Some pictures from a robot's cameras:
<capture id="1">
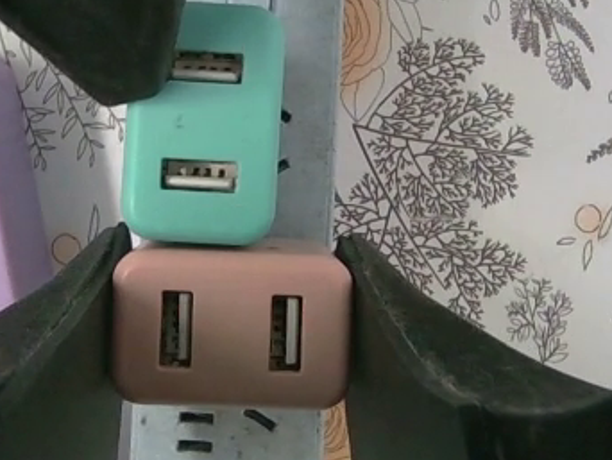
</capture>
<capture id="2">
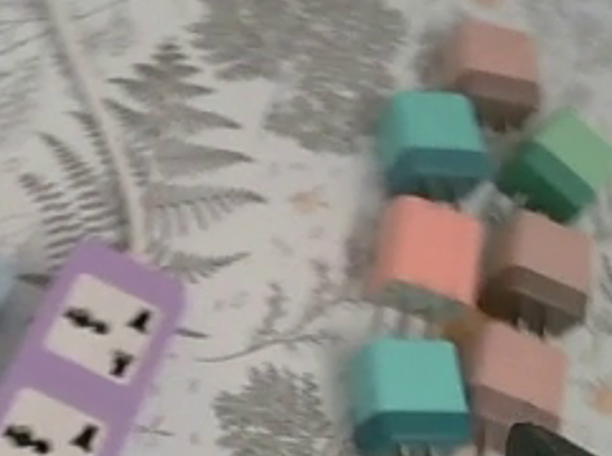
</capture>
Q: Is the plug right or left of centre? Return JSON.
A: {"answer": "right"}
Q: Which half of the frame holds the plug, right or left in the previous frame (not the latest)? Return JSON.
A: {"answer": "left"}
